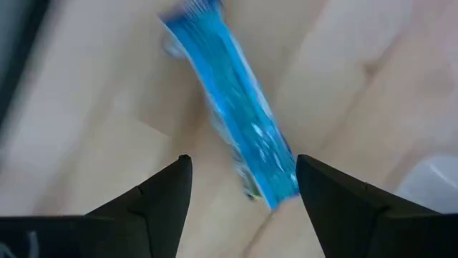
Operator question: how far should I jog the arm left/right and up/down to center on the shiny blue bar?
1. left by 1 centimeter and down by 2 centimeters
2. left by 1 centimeter and up by 2 centimeters
=> 2
